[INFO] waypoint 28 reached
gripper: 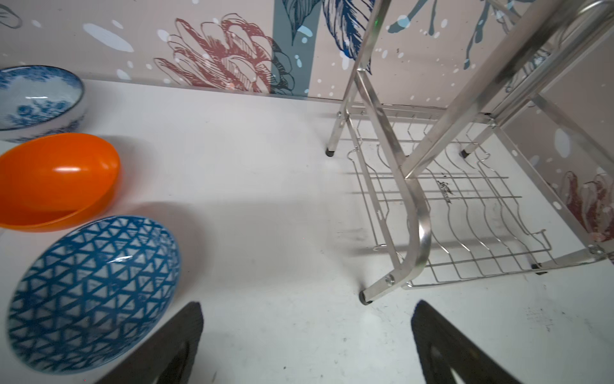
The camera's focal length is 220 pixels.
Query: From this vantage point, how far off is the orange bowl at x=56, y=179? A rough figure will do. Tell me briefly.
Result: It's 25 cm away.
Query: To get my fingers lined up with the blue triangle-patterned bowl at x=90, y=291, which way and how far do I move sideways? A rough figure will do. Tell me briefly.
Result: 21 cm left or so.
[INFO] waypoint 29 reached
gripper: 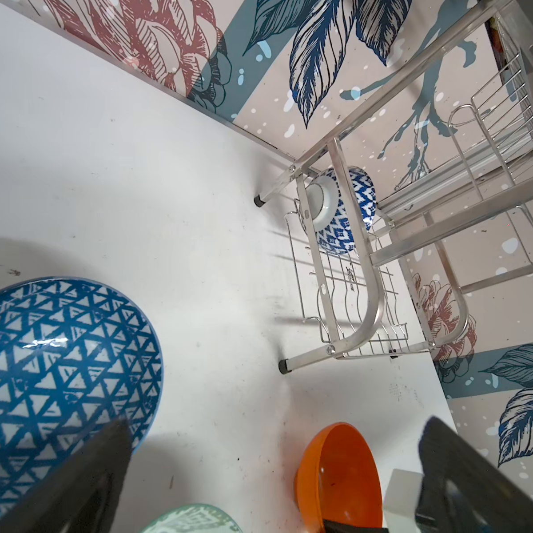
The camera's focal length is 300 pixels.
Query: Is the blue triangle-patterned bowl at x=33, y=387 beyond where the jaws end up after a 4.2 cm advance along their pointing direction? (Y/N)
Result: Y
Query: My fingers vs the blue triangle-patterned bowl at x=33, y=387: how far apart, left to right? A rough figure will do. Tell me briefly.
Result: It's 16 cm left.
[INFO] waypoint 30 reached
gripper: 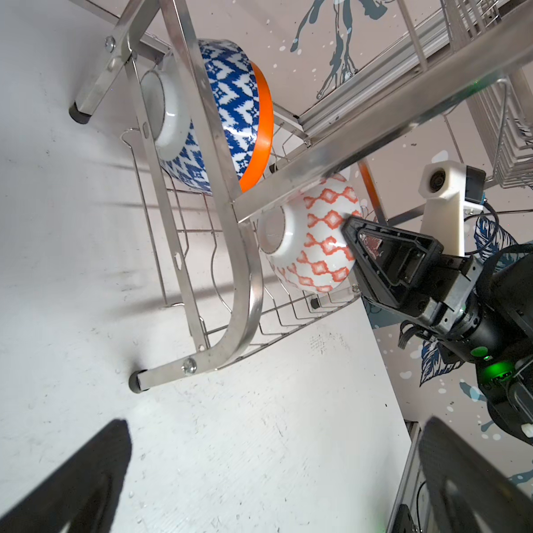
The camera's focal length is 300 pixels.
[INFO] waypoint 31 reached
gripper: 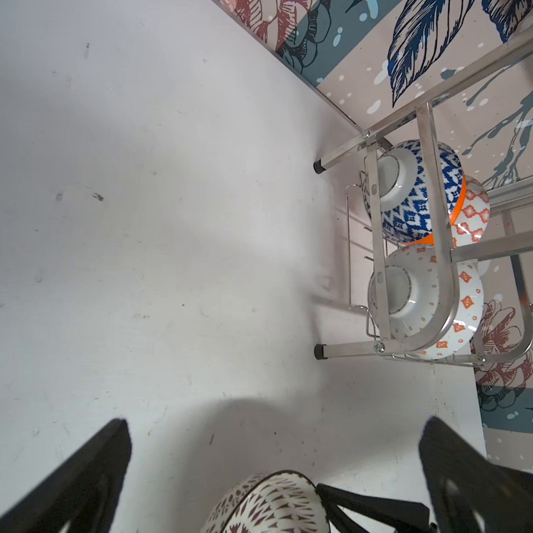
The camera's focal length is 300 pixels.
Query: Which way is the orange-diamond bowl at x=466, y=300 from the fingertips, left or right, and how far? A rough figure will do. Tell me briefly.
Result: Best guess: 18 cm right.
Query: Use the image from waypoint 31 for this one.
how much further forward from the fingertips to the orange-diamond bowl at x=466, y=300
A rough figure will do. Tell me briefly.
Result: About 16 cm, forward only.
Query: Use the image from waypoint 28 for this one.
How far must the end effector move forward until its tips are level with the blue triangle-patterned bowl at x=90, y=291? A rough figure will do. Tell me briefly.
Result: Close to 9 cm.
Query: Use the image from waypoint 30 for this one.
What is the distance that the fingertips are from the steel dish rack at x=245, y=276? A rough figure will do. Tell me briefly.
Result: I'd put it at 8 cm.
